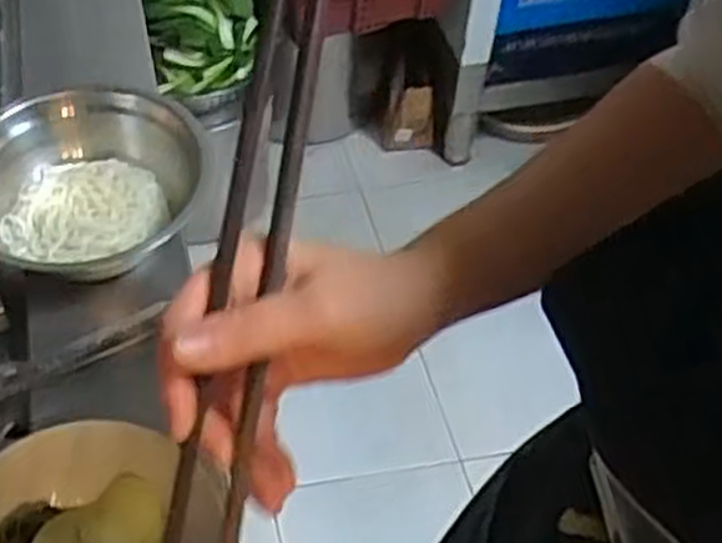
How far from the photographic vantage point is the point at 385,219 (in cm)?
187.0

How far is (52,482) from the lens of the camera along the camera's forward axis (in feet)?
1.673

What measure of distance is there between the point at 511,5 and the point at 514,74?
155mm

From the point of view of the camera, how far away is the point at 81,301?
0.651m

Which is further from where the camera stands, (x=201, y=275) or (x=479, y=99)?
(x=479, y=99)

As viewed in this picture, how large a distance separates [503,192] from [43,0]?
984 millimetres

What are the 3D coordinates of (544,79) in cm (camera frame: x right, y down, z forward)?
(31.8, -34.6, 173.2)

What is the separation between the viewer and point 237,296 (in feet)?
1.138

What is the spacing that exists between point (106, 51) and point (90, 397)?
852mm

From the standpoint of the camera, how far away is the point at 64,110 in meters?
0.698

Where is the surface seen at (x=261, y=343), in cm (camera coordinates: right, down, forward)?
(-3.7, 2.6, 33.8)

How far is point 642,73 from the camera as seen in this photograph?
0.444 m

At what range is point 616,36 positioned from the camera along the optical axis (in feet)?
5.599

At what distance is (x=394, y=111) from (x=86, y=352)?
1223 mm

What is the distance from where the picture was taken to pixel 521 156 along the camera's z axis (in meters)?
1.868

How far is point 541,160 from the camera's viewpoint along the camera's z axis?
43.7cm

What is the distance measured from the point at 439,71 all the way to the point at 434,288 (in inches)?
53.50

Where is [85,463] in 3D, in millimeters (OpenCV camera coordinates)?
(-156, 109, 513)

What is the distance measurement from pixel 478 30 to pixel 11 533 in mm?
1316
